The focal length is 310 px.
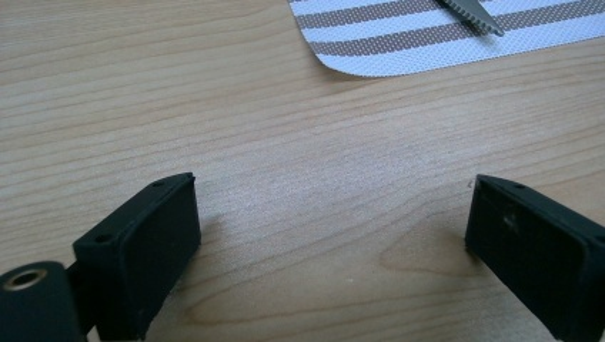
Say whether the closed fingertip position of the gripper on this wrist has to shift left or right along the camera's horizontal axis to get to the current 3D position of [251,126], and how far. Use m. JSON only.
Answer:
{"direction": "left", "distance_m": 0.029}

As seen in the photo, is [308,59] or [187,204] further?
[308,59]

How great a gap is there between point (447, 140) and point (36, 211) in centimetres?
14.7

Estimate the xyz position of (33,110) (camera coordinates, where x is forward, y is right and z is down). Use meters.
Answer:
(0.122, -0.107, -0.024)

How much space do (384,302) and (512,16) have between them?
0.15 m

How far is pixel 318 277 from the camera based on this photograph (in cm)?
9.4

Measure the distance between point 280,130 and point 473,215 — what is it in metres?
0.07

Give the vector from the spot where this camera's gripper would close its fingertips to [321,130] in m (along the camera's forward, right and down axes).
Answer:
(0.005, -0.002, -0.023)

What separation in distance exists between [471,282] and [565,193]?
0.05 m

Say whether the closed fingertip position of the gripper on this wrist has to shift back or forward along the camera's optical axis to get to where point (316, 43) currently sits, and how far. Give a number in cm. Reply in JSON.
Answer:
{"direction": "forward", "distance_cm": 2.3}

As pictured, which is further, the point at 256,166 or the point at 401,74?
the point at 401,74

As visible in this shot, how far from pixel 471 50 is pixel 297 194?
105 millimetres

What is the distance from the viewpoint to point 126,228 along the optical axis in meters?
0.06

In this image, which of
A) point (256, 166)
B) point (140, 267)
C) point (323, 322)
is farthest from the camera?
point (256, 166)

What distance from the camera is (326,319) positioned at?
0.291ft

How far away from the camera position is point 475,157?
114mm

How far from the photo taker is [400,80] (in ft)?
0.43

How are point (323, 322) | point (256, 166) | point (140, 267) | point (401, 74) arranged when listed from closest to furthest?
point (140, 267), point (323, 322), point (256, 166), point (401, 74)

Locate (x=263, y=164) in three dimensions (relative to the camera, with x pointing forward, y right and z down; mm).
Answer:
(112, -14, -3)

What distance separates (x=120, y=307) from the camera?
0.06m

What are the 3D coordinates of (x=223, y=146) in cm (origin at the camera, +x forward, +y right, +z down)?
(11.5, -3.0, -1.0)

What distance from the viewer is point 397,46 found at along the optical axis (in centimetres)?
13.9

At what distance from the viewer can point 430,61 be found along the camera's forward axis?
13.5cm

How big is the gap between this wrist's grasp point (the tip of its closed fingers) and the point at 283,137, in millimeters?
27

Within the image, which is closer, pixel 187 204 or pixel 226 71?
pixel 187 204

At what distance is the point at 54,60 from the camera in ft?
0.44

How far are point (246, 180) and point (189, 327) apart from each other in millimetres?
48
